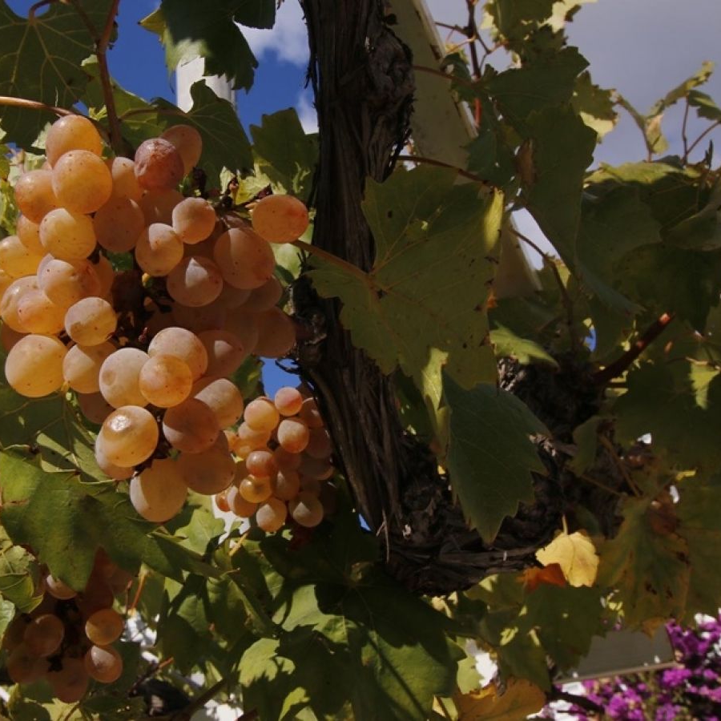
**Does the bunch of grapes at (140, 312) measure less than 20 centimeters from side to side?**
Yep

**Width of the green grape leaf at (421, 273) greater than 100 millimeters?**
Nope

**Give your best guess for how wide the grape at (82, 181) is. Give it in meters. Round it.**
0.02 meters

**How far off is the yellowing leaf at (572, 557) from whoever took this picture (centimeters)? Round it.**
71 centimeters

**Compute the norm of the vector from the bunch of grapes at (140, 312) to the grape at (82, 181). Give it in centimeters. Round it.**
5 centimeters

